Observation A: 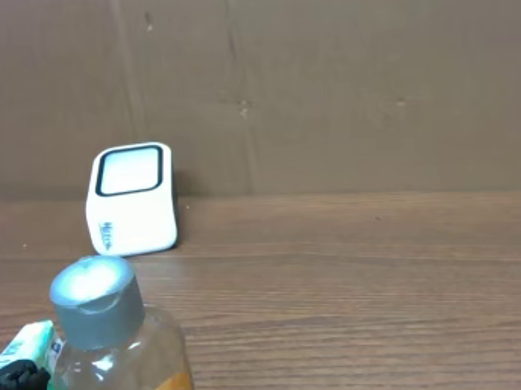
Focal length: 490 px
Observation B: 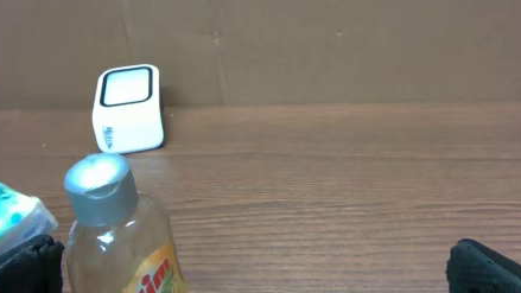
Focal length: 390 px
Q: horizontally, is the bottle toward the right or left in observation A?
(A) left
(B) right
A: (A)
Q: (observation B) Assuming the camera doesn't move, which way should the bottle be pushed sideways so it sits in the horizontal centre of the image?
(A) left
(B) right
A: (B)
